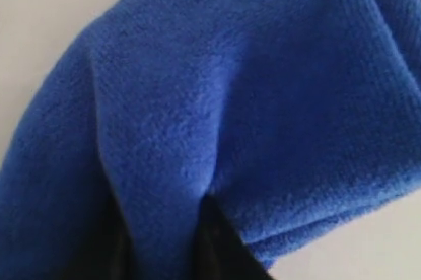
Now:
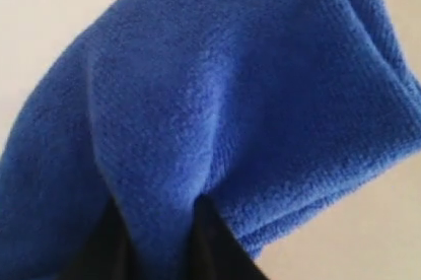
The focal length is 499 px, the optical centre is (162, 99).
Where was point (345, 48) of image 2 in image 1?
moved
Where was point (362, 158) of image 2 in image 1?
moved
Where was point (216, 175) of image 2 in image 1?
moved
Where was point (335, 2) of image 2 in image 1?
moved
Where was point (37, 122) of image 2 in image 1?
moved
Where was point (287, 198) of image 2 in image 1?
moved
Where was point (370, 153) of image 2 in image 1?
moved
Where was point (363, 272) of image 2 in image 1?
out of view
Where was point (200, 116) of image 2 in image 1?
moved
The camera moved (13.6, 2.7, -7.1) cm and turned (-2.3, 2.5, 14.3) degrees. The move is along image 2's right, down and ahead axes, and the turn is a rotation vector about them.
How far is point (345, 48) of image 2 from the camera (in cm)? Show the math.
Match in image 1: it moved, so can't triangulate
Estimated depth ≈ 12.3 cm
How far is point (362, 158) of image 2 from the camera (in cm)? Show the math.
Match in image 1: it moved, so can't triangulate
Estimated depth ≈ 12.2 cm
